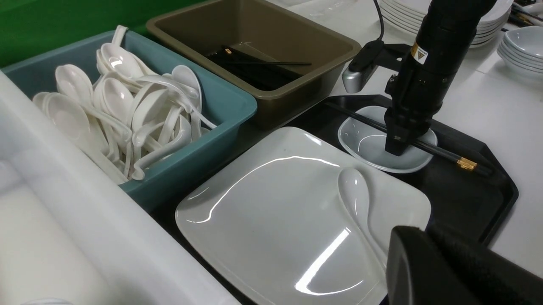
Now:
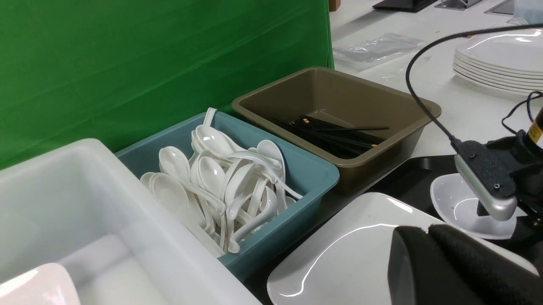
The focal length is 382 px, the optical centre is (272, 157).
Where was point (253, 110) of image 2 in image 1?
[171, 33]
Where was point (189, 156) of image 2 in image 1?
[93, 79]
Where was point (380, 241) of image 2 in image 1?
[294, 173]
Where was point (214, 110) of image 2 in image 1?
[124, 28]
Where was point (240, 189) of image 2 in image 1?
[150, 116]
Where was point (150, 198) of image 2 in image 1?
[38, 116]
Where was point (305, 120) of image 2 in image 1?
[227, 50]
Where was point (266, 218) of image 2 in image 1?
[177, 147]
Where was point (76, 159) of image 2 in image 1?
out of view
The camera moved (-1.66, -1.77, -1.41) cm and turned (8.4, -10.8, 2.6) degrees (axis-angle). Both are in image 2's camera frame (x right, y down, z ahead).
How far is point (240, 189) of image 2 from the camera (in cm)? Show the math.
In image 1: (150, 116)
Lens distortion: small
Corrected for the turn = (150, 116) rotated by (-8.4, 10.8, -2.6) degrees = (226, 177)
Parallax in x = 226 − 240 = -14 px
Pixels from centre = 226 − 272 = -46 px
Depth = (focal length × move right − pixels from centre × move ahead) / parallax = (382 × (-1.66) − (-46) × (-1.41)) / (-14) = (-634.12 − 64.86) / (-14) = -698.98 / (-14) = 49.9 cm
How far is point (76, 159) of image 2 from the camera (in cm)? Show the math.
In image 1: out of view, so can't triangulate
Estimated depth ≈ 51.1 cm
